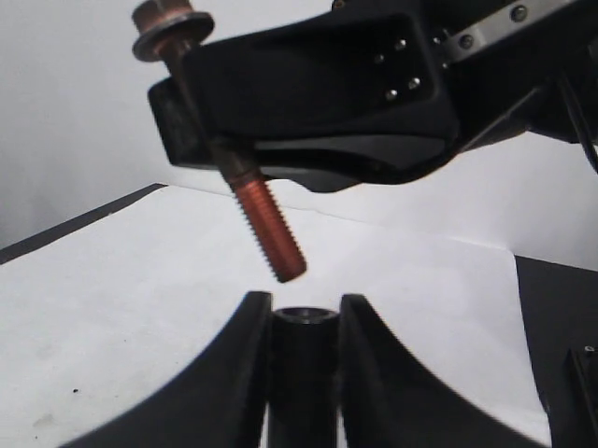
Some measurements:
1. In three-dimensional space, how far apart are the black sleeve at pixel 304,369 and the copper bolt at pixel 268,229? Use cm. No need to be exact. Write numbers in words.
Three centimetres.
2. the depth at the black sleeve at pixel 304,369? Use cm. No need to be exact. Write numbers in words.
Eleven centimetres.
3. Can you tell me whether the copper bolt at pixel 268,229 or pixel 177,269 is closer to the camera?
The copper bolt at pixel 268,229.
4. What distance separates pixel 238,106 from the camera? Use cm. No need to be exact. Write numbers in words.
Ten centimetres.
